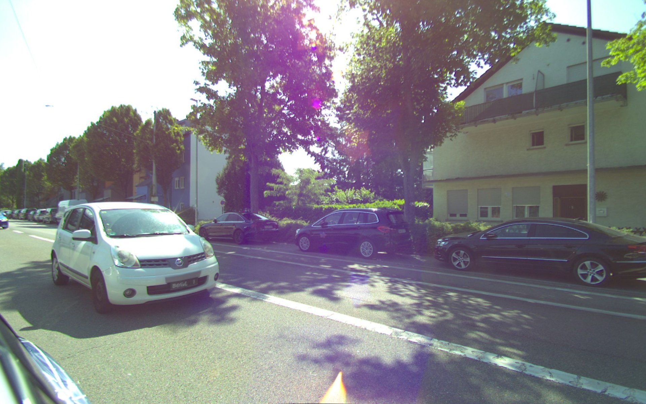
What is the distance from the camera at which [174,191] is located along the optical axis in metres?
36.8

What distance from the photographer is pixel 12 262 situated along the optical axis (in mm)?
9357

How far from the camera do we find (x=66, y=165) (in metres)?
51.8

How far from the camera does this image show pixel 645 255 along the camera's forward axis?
6.59m

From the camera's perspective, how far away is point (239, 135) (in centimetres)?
1657

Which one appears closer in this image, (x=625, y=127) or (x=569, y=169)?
(x=625, y=127)

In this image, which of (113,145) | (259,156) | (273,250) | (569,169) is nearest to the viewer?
(273,250)

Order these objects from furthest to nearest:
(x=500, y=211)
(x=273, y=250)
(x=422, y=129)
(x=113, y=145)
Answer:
(x=113, y=145) > (x=500, y=211) > (x=273, y=250) > (x=422, y=129)

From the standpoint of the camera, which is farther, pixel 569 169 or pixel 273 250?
pixel 569 169

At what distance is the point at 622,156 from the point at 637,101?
7.28 ft

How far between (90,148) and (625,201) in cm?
4497

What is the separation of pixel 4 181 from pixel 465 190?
94.9 m

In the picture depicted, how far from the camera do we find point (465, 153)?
19279 mm

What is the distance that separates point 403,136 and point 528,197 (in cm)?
893

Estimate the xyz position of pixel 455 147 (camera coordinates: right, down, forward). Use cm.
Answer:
(807, -306, 1975)

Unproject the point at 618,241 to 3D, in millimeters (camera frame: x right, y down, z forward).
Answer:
(6185, 814, 6917)

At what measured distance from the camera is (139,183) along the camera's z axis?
4340cm

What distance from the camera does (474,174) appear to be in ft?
61.8

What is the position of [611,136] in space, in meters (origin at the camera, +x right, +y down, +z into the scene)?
(12.58, -2.70, 14.40)

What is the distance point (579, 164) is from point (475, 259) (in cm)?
1068

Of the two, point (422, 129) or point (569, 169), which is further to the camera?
point (569, 169)

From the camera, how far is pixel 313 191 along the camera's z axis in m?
25.3

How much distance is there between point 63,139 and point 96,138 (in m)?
22.7
